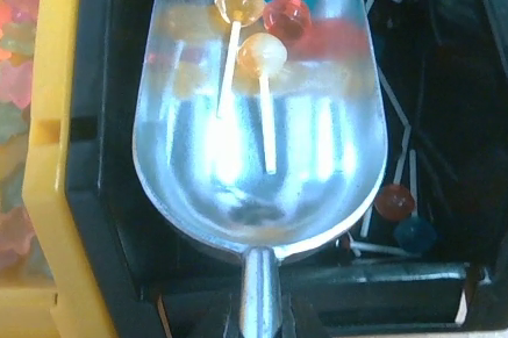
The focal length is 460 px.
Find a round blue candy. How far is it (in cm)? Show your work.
Pixel: (416, 236)
Edge pixels: (401, 221), (429, 249)
Size in pixels = √((429 − 401)² + (249 − 221)²) = 40 px
Physical size ≈ 1.4 cm
Distance = focal length × physical size / size in pixels = 460 × 1.4 / 40 = 16.1 cm
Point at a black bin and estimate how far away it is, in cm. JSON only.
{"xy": [455, 50], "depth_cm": 14.4}
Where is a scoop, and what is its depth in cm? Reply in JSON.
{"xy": [256, 218], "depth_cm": 10.1}
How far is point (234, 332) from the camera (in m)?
0.079
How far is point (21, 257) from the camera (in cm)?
17.2
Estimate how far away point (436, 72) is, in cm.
16.2
